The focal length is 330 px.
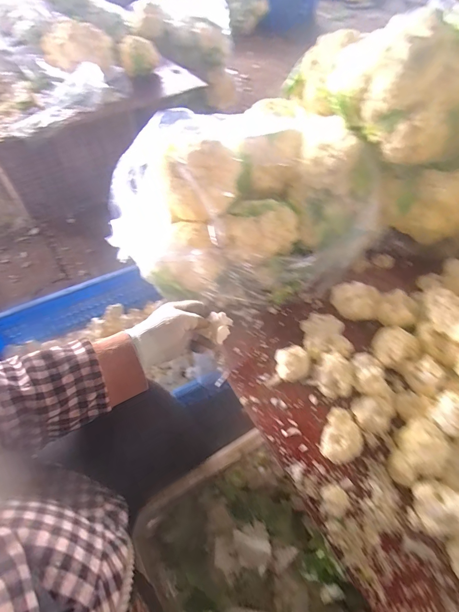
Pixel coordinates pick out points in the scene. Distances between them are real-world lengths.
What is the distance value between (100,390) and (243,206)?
0.428 m

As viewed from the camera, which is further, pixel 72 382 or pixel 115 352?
pixel 115 352

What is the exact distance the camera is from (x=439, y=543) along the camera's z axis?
0.424 metres

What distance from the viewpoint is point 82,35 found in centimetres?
106.7

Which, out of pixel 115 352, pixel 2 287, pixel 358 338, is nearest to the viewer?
pixel 115 352

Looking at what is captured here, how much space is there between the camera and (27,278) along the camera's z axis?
1.169 m

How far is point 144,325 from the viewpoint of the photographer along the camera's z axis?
439 mm

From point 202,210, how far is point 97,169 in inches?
34.63

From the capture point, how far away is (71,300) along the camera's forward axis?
2.567 ft

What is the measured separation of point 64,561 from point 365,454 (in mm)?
415

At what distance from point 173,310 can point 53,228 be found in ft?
3.688

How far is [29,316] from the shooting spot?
756 millimetres

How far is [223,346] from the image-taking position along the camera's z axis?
60.0cm

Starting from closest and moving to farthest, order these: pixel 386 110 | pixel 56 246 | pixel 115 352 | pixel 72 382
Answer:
1. pixel 72 382
2. pixel 115 352
3. pixel 386 110
4. pixel 56 246

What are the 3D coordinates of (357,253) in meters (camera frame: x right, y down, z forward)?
(0.243, -0.100, 0.624)

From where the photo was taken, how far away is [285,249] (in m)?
0.655

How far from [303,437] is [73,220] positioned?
126.6 cm

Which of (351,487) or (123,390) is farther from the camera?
(351,487)

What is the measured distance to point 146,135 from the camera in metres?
0.580

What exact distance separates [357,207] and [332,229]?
2.36 inches

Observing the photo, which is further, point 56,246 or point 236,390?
point 56,246

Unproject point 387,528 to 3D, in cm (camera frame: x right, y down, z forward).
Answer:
(21.0, 29.7, 43.7)

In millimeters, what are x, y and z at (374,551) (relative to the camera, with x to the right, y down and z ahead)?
(188, 319, 425)
